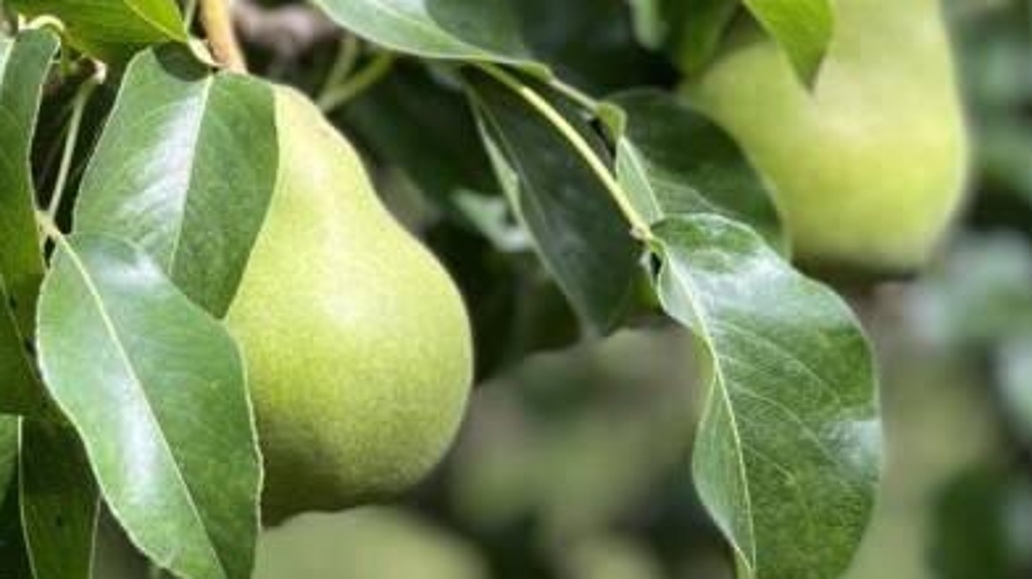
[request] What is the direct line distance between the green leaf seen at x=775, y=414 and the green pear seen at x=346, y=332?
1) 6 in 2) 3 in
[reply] 2) 3 in
